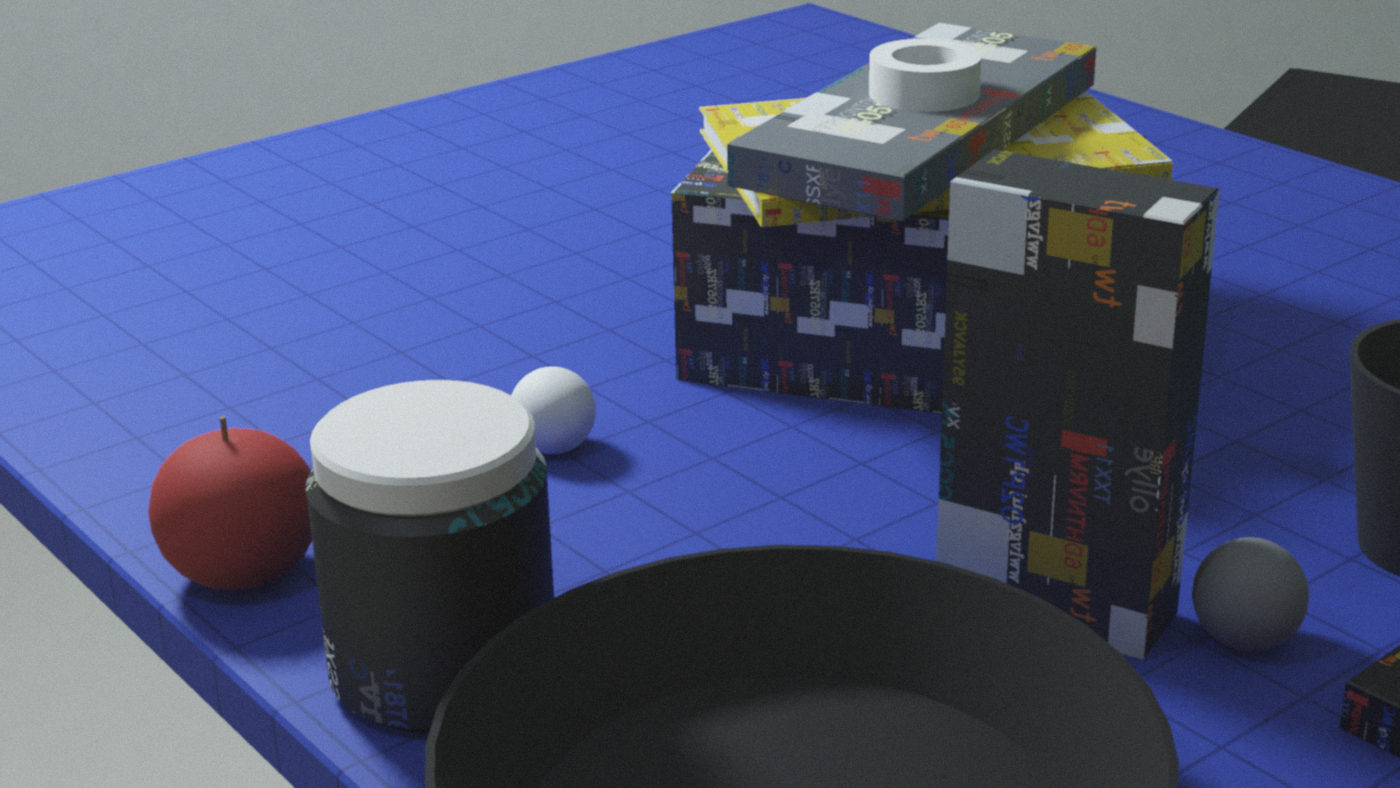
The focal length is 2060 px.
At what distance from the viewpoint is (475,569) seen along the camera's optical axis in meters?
0.711

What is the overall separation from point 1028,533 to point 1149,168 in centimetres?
23.9

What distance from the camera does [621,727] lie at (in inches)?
29.02

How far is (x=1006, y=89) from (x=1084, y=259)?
0.884 ft

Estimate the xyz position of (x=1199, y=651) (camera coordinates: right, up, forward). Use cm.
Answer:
(19.0, -9.8, 78.1)

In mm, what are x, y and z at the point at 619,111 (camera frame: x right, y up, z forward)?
(-54, 188, 1367)

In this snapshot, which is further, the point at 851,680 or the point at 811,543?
the point at 811,543

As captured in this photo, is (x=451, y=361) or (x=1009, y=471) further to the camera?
(x=451, y=361)

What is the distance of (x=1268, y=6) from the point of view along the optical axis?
377.9 cm

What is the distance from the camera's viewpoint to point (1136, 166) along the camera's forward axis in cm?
94.0

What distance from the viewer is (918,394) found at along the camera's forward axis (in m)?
0.961

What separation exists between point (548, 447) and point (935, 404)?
0.184m

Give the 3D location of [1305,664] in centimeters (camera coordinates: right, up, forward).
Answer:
(22.7, -10.2, 77.2)

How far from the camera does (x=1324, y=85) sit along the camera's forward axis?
196.1 centimetres

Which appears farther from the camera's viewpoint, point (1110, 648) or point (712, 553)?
point (712, 553)

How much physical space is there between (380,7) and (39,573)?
3.814 feet

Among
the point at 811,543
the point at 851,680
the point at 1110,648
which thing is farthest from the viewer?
the point at 811,543

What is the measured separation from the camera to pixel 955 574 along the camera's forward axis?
0.751m

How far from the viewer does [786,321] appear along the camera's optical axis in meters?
0.967

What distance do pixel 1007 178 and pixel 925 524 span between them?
7.43 inches

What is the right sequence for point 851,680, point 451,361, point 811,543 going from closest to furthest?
point 851,680, point 811,543, point 451,361

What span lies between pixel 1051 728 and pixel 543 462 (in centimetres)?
20.3

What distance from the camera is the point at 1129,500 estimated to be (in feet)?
2.464
